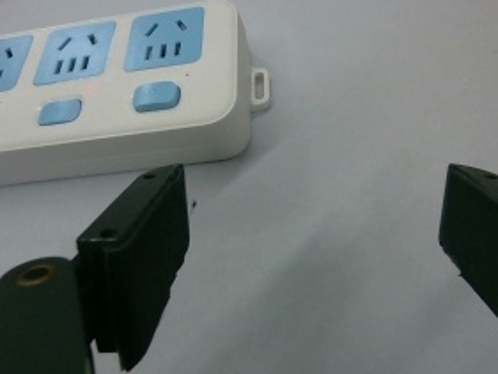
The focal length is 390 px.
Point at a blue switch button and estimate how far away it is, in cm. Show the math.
Position in the image: (156, 94)
Edges: (133, 99), (180, 93)
Size in the image = √((180 − 133)² + (99 − 93)²) = 47 px
Actual size ≈ 1.9 cm
Depth = focal length × actual size / size in the image = 390 × 1.9 / 47 = 15.8 cm
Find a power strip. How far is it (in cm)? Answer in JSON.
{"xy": [124, 93], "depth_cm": 15.7}
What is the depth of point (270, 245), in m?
0.15
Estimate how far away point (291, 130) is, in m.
0.17
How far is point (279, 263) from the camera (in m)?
0.14
